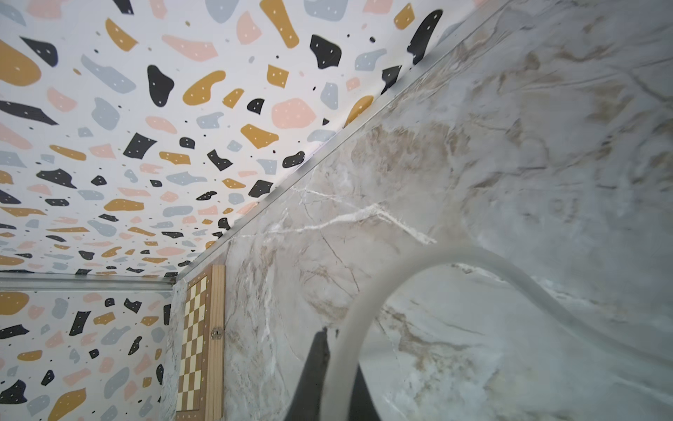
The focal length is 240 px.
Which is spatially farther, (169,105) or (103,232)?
(103,232)

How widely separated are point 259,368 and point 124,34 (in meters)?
0.405

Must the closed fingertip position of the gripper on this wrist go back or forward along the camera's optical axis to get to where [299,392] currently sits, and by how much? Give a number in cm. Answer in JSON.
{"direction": "back", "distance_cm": 3.0}

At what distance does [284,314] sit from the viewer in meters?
0.338

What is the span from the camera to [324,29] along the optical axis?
25.3 cm

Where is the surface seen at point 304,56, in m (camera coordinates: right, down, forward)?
(-0.032, -0.164, 0.273)

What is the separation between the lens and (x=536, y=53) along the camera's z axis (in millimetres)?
198

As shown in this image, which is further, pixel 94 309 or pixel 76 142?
pixel 94 309

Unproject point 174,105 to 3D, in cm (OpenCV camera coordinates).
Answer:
(-19.6, -12.0, 29.4)

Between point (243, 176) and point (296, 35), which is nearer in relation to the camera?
point (296, 35)

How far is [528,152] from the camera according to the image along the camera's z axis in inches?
7.32

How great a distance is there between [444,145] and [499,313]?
14.4cm

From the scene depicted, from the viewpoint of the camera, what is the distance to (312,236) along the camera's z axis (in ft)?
1.098

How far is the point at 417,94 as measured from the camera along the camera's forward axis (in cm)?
26.8

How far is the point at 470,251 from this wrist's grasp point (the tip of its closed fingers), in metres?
0.155

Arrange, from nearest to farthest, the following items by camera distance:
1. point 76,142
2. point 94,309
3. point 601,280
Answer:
point 601,280, point 76,142, point 94,309

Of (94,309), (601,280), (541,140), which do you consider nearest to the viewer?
(601,280)

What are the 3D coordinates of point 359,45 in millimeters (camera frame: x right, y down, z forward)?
(32, -176, 272)

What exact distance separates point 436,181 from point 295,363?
0.877 ft

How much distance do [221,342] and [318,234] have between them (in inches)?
11.15

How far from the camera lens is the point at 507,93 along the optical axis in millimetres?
205

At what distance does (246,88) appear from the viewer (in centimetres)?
29.3

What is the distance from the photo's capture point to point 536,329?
16.1 cm

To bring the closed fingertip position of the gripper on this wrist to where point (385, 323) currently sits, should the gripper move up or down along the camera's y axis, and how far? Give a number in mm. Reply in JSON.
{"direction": "down", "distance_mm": 55}

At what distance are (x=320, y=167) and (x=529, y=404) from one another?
0.306 m

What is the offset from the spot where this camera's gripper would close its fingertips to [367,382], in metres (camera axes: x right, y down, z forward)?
(0.034, 0.109, 0.137)

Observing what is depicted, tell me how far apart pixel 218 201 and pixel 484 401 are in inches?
18.64
